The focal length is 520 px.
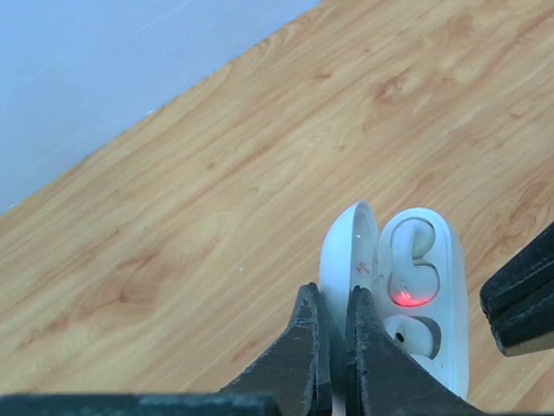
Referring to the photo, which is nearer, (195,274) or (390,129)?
(195,274)

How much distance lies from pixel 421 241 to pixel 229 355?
28.5cm

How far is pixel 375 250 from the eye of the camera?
0.507ft

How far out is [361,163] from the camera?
0.475 metres

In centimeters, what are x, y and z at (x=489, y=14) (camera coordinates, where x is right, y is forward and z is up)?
(23.1, 54.7, 21.1)

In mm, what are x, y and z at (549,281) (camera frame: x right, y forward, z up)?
(48, 85, -13)

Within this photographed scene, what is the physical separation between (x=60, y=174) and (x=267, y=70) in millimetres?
229

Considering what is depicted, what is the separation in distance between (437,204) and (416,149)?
0.062m

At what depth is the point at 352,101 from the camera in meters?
0.515

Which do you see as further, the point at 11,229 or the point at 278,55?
the point at 278,55

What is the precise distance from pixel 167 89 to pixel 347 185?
8.37 inches

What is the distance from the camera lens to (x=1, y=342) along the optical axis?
44.6 centimetres

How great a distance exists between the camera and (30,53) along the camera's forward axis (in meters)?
0.441

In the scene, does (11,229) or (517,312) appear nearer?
(517,312)

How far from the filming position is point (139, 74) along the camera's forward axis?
514mm

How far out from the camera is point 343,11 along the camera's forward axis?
58.3cm

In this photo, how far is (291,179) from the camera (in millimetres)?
479
